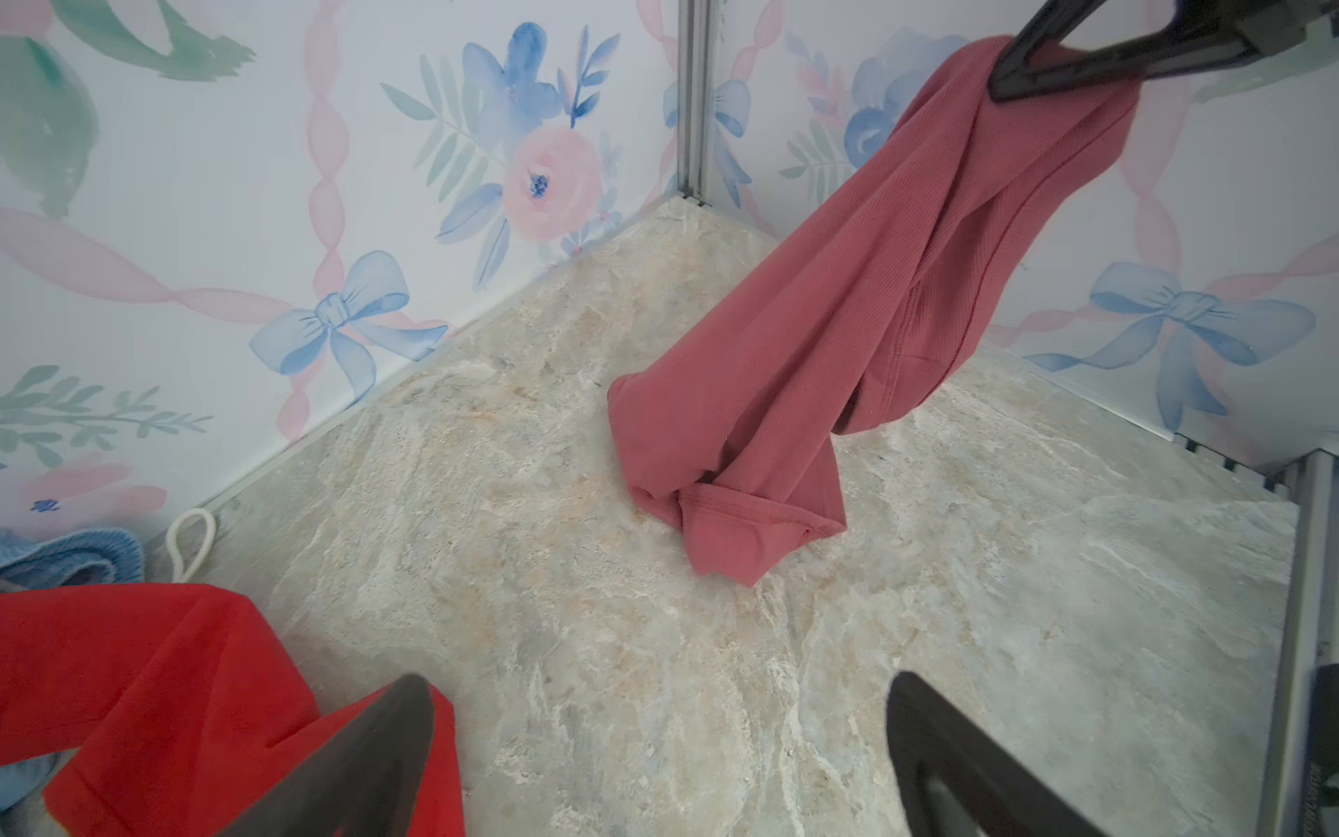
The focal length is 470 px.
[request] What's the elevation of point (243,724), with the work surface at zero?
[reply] Its height is 2.3 in.
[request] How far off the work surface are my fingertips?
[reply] The tips are 10.4 in up.
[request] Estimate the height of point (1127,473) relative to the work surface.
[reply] It's 0.0 in up.
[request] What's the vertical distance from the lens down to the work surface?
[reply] The camera is at 14.6 in.
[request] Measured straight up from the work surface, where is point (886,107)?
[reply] Its height is 5.6 in.
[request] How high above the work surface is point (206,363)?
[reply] Its height is 3.5 in.
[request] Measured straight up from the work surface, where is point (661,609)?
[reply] It's 0.0 in up.
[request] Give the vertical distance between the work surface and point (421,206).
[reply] It's 4.7 in up.
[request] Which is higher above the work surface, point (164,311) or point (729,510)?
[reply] Point (164,311) is higher.
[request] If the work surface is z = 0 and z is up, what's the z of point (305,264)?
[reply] It's 4.7 in up.
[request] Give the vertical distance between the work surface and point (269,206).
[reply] Its height is 6.7 in.
